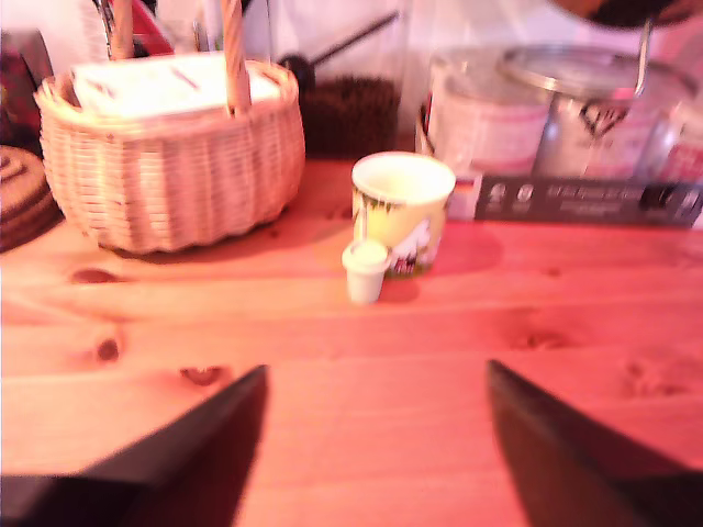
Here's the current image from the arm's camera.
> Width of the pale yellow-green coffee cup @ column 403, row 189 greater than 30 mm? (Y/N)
Y
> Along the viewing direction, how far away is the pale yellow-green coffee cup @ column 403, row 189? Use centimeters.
Roughly 43.7 cm from the viewpoint.
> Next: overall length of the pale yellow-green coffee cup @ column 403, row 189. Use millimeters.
Around 106 mm, longest side.
